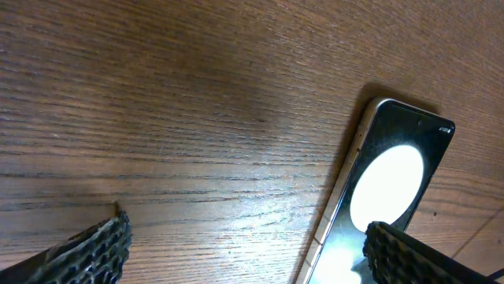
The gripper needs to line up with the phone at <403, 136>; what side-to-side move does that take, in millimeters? Right by 80 mm.
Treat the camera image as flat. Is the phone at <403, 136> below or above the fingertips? Above.
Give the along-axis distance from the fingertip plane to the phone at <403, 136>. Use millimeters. 50 mm.
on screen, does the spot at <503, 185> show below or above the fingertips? Above.
